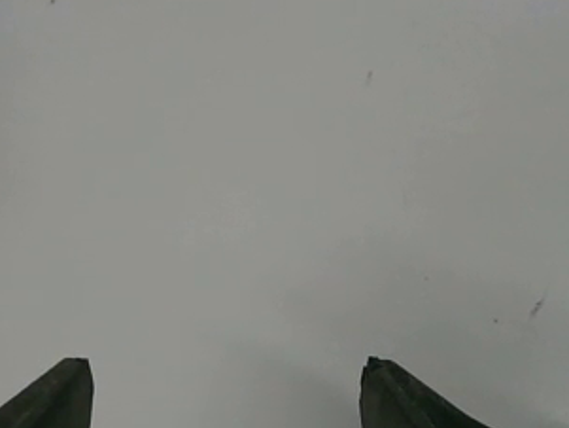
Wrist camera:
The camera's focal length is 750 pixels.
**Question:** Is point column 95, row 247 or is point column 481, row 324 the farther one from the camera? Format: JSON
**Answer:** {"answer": "point column 95, row 247"}

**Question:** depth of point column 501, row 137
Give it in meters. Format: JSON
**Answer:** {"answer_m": 0.325}

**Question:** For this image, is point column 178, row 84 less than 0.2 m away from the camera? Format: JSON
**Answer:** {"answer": false}

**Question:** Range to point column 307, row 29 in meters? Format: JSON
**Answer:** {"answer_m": 0.388}

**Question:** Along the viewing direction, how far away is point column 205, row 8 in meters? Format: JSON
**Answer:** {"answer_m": 0.423}

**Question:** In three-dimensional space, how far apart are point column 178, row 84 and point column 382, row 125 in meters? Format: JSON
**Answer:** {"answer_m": 0.124}

